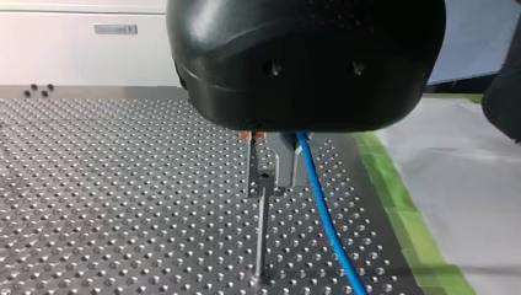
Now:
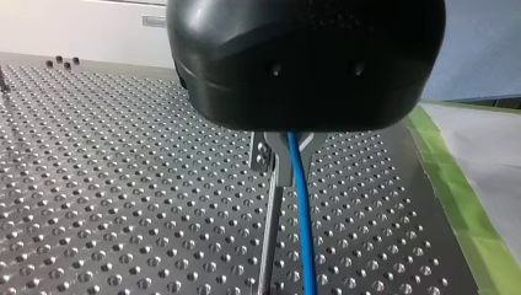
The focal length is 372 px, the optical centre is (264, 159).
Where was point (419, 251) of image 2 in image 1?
[362, 227]
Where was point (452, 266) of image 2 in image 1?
[385, 235]
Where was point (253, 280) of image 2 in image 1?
[250, 265]
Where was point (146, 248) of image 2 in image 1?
[168, 253]
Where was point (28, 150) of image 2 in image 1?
[44, 184]
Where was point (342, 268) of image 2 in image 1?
[310, 248]
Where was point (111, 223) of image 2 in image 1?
[135, 237]
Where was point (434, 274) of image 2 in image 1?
[373, 243]
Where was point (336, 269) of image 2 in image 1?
[306, 249]
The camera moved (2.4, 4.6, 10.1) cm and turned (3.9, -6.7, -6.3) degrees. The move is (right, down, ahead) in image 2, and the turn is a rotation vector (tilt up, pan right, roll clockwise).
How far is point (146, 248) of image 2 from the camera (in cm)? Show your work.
Match in image 1: (168, 253)
Lens distortion: small
Corrected for the turn = (168, 253) rotated by (-3.9, 6.7, 6.3) degrees = (201, 269)
Parallax in x = 201 - 146 = 55 px
Pixels from centre = 201 - 264 = -63 px
Depth = (focal length * move right - pixels from centre * move ahead) / parallax = (372 * 2.4 - (-63) * 10.1) / 55 = (892.8 - (-636.3)) / 55 = 1529.1 / 55 = 27.8 cm
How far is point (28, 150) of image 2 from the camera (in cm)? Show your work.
Match in image 1: (44, 184)
Lens distortion: small
Corrected for the turn = (44, 184) rotated by (-3.9, 6.7, 6.3) degrees = (96, 187)
Parallax in x = 96 - 28 = 68 px
Pixels from centre = 96 - 264 = -168 px
Depth = (focal length * move right - pixels from centre * move ahead) / parallax = (372 * 2.4 - (-168) * 10.1) / 68 = (892.8 - (-1696.8)) / 68 = 2589.6 / 68 = 38.1 cm
